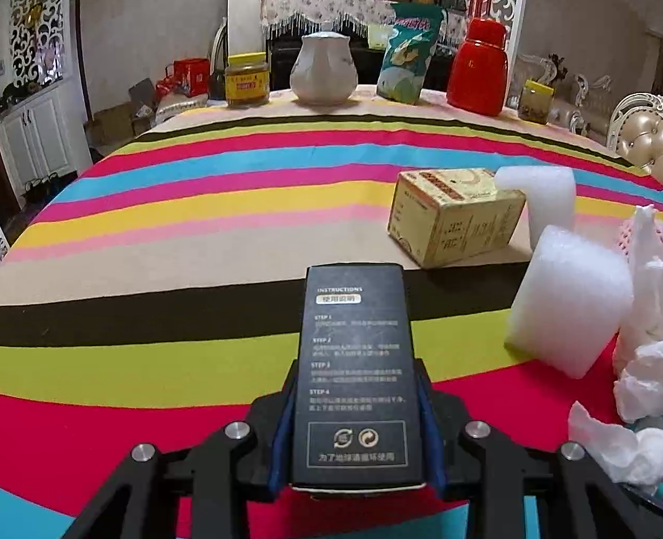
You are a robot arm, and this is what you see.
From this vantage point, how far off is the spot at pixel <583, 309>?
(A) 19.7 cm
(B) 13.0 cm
B
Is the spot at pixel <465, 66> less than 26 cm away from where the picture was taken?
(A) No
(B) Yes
A
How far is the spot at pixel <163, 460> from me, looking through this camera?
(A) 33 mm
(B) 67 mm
B
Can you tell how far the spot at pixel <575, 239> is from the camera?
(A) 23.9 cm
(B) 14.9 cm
B
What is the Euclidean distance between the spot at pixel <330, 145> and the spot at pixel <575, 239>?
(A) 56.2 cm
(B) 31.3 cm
B
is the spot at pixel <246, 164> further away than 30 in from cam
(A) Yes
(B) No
B
